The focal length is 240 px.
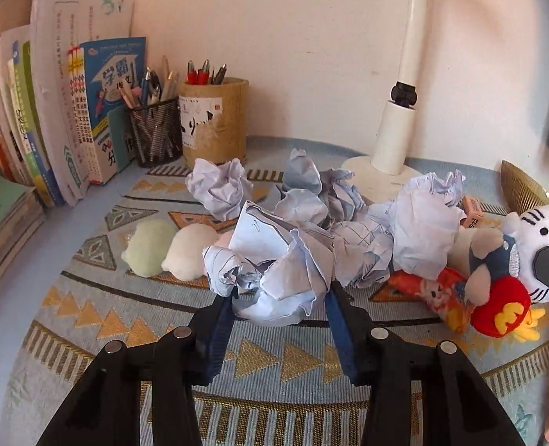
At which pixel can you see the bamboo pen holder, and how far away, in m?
(214, 120), 0.272 m

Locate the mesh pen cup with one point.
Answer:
[157, 132]

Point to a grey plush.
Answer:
(481,253)

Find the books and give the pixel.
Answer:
(67, 101)

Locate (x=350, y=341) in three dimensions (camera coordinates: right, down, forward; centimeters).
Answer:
(2.7, 4.2, 7.6)

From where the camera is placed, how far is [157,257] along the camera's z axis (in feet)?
0.546

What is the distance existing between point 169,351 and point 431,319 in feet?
0.614

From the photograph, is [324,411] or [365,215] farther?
[365,215]

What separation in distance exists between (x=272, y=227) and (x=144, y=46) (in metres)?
0.407

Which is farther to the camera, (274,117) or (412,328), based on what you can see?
(274,117)

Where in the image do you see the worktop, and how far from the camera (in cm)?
[109, 300], 15.4 cm

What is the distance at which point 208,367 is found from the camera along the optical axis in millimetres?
67

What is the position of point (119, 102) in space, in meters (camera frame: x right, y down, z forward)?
(-0.237, -0.183, 0.278)

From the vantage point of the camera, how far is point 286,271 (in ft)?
0.301

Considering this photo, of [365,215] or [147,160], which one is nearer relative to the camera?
[365,215]

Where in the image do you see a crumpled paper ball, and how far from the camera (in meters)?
[278, 277], 0.090 meters

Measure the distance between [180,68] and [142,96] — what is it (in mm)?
87

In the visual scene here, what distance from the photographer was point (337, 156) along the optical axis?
0.381 meters

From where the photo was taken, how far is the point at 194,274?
16.4 centimetres

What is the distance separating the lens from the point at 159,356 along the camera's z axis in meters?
0.063

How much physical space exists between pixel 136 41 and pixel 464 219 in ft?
1.666

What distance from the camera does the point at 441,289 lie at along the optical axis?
14.9cm

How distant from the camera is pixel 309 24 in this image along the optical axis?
0.265 metres
